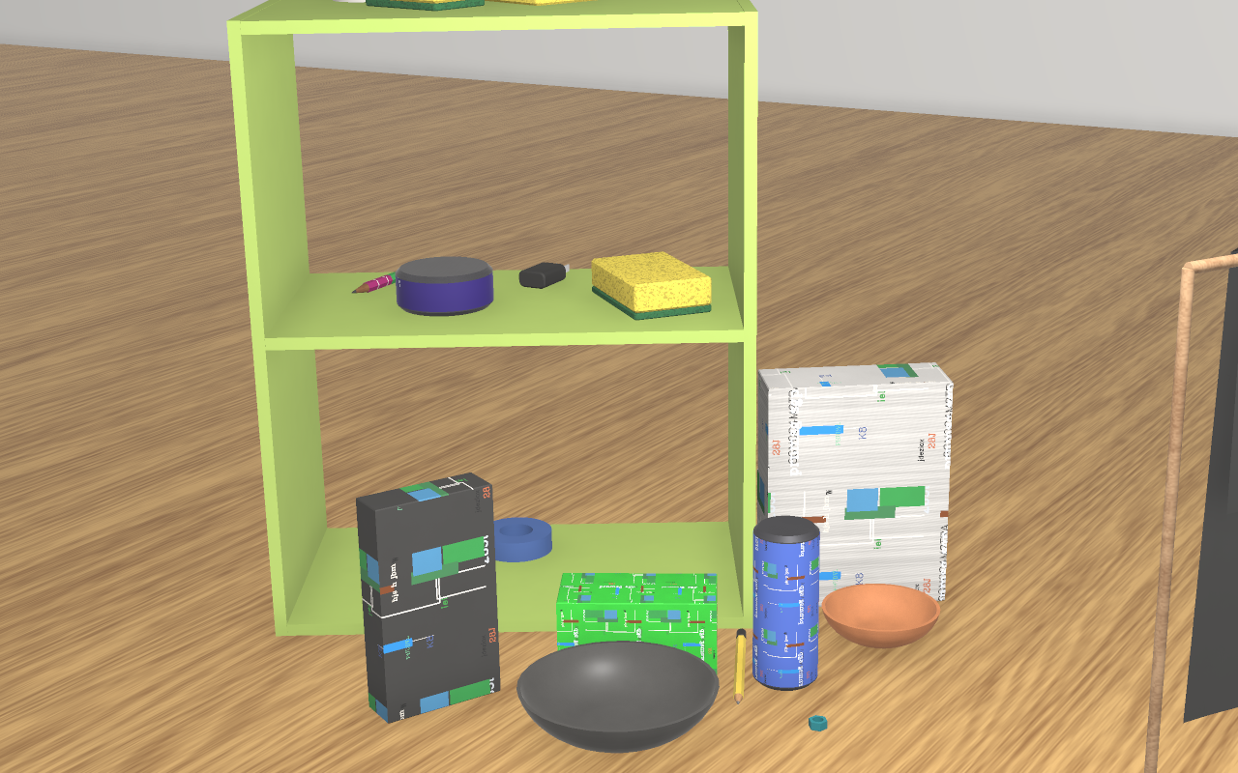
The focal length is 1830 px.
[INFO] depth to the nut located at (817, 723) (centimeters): 140
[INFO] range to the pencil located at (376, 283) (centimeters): 166
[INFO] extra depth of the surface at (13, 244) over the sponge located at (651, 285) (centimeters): 159
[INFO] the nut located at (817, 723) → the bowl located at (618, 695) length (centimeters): 16
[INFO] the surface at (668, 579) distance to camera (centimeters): 152
